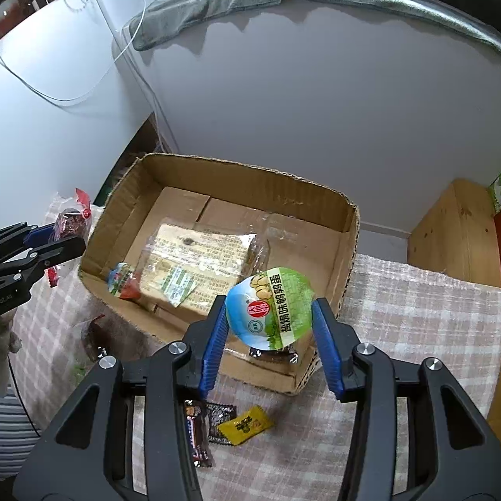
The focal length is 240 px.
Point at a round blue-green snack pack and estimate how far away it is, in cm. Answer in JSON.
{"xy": [271, 304], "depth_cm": 11.0}
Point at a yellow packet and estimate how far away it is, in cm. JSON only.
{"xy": [246, 424], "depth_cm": 17.6}
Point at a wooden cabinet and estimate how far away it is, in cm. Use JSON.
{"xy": [457, 226], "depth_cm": 51.2}
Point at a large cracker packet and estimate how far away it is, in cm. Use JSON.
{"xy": [198, 257], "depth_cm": 21.5}
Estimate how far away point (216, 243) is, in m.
0.218
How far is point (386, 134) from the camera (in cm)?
52.0
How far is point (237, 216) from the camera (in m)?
0.268
